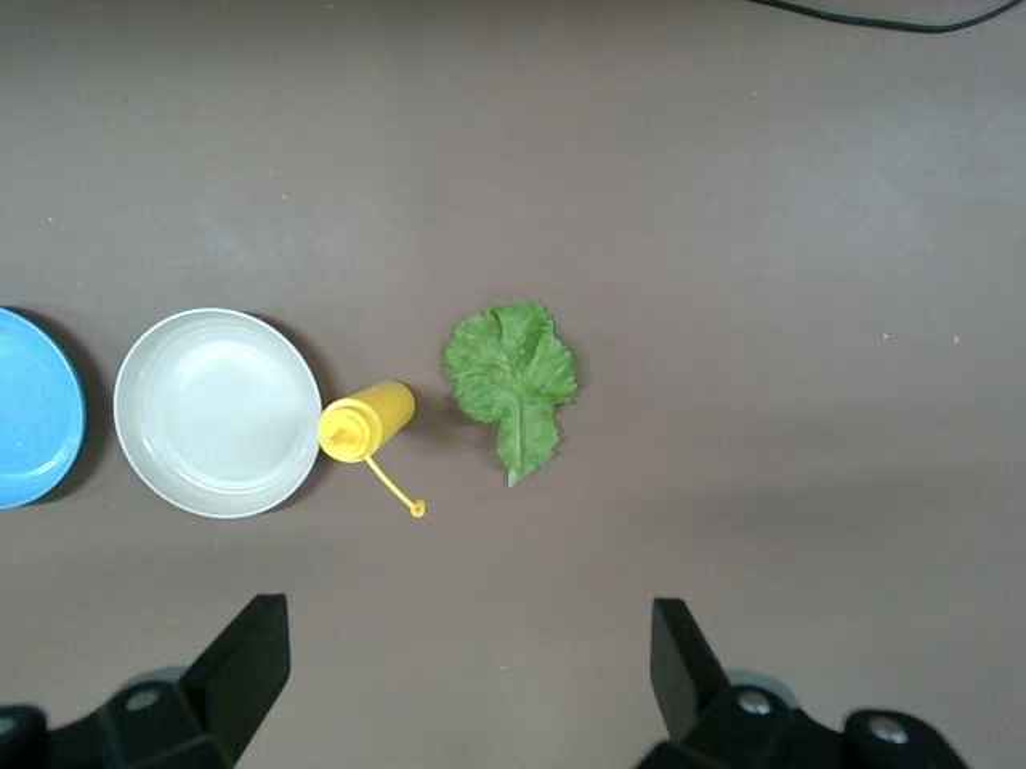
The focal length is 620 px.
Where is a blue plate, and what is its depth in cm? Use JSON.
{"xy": [40, 388], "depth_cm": 58.6}
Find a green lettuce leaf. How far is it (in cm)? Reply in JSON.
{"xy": [507, 364], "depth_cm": 56.7}
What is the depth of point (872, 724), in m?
0.097
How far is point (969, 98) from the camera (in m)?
0.541
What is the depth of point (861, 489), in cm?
59.0
